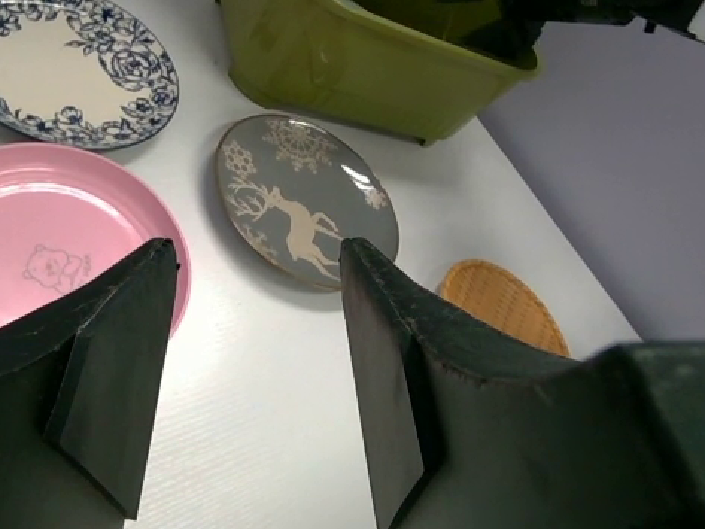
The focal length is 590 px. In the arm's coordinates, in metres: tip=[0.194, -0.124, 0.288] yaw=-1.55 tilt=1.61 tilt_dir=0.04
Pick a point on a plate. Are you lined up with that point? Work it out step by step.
Plate: pixel (24, 221)
Where the gripper would land if lowered vertically: (38, 499)
Offset right in the picture: about -0.057 m
Offset up in the picture: about 0.181 m
Picture right, in the arm's axes = (cos(yaw), sin(yaw)) = (cos(-1.55), sin(-1.55)) = (0.021, -1.000)
Picture up, in the arm's axes = (-sin(yaw), cos(yaw)) = (1.000, 0.021)
Move = offset right * picture right + offset up * picture up = -0.057 * (0.021, -1.000) + 0.181 * (1.000, 0.021) = (0.180, 0.061) m
New position = tip + move = (0.194, -0.124) + (0.180, 0.061) = (0.374, -0.063) m
Distance to move = sqrt(0.180^2 + 0.061^2) = 0.190 m
Lined up (within 0.02 m)? 0.190 >= 0.02, so no
